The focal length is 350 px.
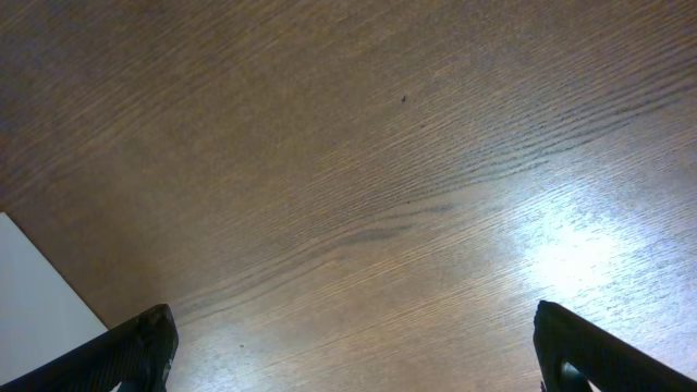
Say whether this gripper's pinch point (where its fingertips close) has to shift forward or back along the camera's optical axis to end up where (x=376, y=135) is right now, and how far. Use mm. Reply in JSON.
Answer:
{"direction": "forward", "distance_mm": 169}

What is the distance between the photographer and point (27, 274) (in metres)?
0.32

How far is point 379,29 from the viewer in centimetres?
24.2

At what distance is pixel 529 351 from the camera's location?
1.032 feet

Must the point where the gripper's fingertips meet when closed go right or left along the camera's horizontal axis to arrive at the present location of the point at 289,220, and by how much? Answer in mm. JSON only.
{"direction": "left", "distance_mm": 46}

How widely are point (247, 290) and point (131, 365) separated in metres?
0.24

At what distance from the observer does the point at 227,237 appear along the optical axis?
29.9cm

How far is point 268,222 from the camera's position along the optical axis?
0.958ft

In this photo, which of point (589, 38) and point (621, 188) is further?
point (621, 188)

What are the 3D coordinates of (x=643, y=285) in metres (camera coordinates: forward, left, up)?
(0.288, -0.245, -0.075)

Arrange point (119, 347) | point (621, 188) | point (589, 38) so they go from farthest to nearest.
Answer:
point (621, 188), point (589, 38), point (119, 347)

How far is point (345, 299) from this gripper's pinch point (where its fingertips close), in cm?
22.3

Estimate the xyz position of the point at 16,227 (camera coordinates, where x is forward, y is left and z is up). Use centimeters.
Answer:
(30.7, 28.8, -2.8)

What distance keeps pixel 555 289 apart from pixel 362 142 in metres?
0.20

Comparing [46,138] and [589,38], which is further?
[46,138]

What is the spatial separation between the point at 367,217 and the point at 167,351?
0.20 meters

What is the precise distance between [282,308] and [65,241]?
0.662 ft

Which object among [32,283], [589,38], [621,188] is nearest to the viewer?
[589,38]

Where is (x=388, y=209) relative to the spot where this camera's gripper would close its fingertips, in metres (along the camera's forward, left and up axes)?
(0.187, -0.034, 0.023)

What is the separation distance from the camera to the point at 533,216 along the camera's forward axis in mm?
275

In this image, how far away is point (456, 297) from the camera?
30.2 cm

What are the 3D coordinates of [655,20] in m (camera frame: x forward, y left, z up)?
(0.229, -0.202, 0.114)

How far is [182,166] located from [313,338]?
19.0 centimetres

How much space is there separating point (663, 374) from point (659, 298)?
0.32 meters

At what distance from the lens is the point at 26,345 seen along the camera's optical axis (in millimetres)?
349

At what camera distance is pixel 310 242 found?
29.5 cm
